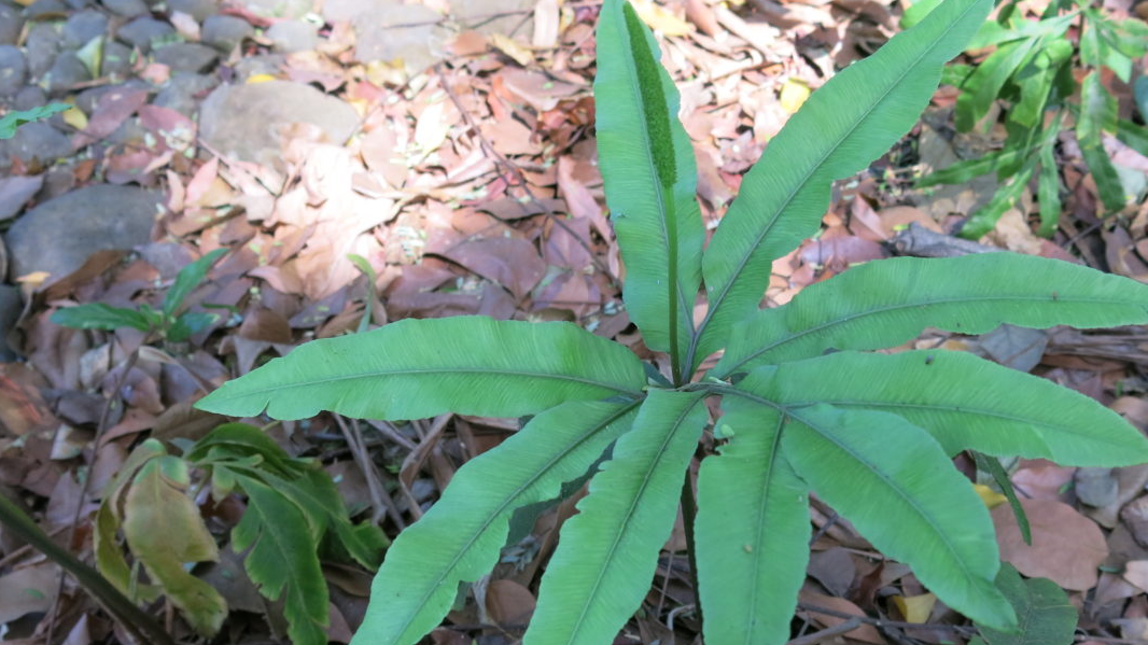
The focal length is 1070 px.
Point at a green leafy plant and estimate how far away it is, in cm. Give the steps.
Position in the image: (263, 529)
Opposite edges: (100, 506), (379, 556)
Apparent span = √((379 - 100)² + (556 - 506)²) = 283 px
Actual span ≈ 13.9 cm
Depth = focal length · actual span / apparent span = 1070 · 13.9 / 283 = 52.6 cm
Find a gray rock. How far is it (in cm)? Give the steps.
Position in the image: (265, 114)
Opposite edges: (200, 123), (357, 114)
Apparent span = √((357 - 200)² + (123 - 114)²) = 157 px
Actual span ≈ 13.8 cm
Depth = focal length · actual span / apparent span = 1070 · 13.8 / 157 = 94.1 cm
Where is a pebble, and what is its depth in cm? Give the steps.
Position in the image: (89, 230)
Opposite edges: (10, 253), (162, 199)
Apparent span = √((162 - 10)² + (253 - 199)²) = 161 px
Actual span ≈ 12.9 cm
Depth = focal length · actual span / apparent span = 1070 · 12.9 / 161 = 85.7 cm
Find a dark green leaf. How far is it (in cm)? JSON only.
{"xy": [942, 307], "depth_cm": 42.0}
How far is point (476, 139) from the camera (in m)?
0.90
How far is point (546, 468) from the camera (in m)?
0.41
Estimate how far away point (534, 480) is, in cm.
40.6
